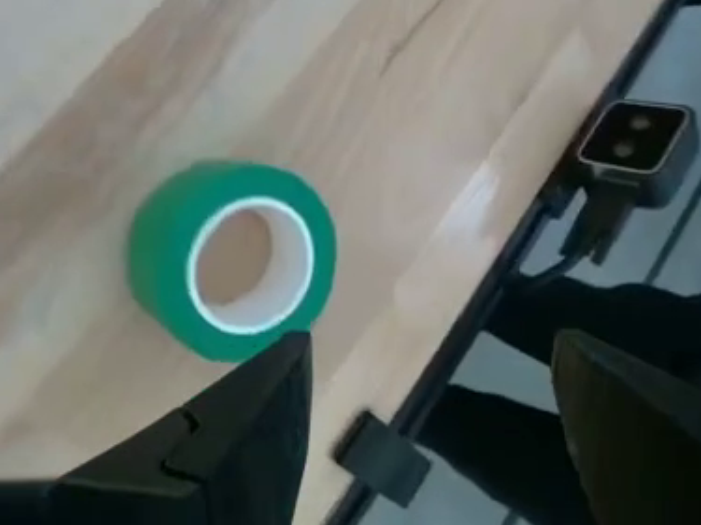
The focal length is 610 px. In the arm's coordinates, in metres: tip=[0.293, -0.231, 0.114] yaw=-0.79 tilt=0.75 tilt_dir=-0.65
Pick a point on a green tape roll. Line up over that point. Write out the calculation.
Green tape roll: pixel (227, 331)
Where the gripper would land: (204, 257)
Offset right in the image ≈ 0.004 m
Offset up in the image ≈ -0.023 m
Image right, in the arm's axes = (cos(yaw), sin(yaw)) = (cos(-0.79), sin(-0.79)) = (0.704, -0.710)
Image up, in the arm's axes = (-sin(yaw), cos(yaw)) = (0.710, 0.704)
Move = offset right * image right + offset up * image up = 0.004 * (0.704, -0.710) + (-0.023) * (0.710, 0.704) = (-0.014, -0.019) m
Goal = tip + move = (0.293, -0.231) + (-0.014, -0.019) = (0.279, -0.250) m
Length of the move = sqrt((-0.014)^2 + (-0.019)^2) = 0.024 m
Lined up before the move (within 0.02 m)? 0.024 >= 0.02, so no
